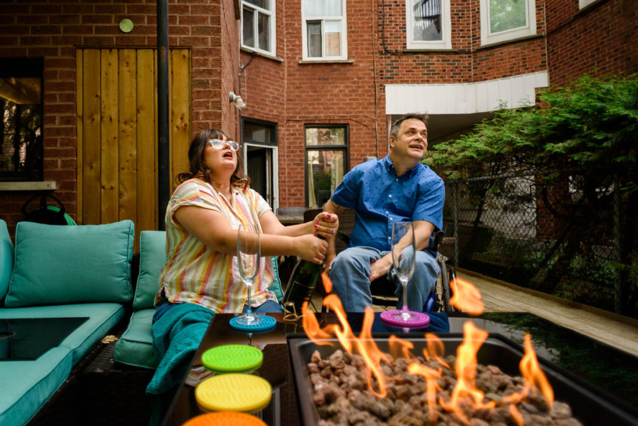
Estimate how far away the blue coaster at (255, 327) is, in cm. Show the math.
Edge pixels: (229, 324), (276, 323)
Real size: about 13.5 cm
Size in pixels = sqrt((276 - 229)^2 + (324 - 323)^2) = 47 px
Focal length: about 380 px
Distance = focal length * real size / size in pixels = 380 * 13.5 / 47 = 109.1 cm
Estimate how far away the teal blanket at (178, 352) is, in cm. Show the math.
Edge pixels: (192, 303), (149, 394)
Real size: about 31.9 cm
Size in pixels = sqrt((192 - 149)^2 + (394 - 303)^2) = 101 px
Distance = focal length * real size / size in pixels = 380 * 31.9 / 101 = 120.0 cm
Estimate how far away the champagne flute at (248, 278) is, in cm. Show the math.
Edge pixels: (248, 230), (250, 324)
Real size: about 29.3 cm
Size in pixels = sqrt((250 - 248)^2 + (324 - 230)^2) = 94 px
Distance = focal length * real size / size in pixels = 380 * 29.3 / 94 = 118.4 cm
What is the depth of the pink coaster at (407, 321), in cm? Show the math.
Edge pixels: (380, 317), (429, 322)
Real size: about 15.1 cm
Size in pixels = sqrt((429 - 380)^2 + (322 - 317)^2) = 49 px
Distance = focal length * real size / size in pixels = 380 * 15.1 / 49 = 117.1 cm
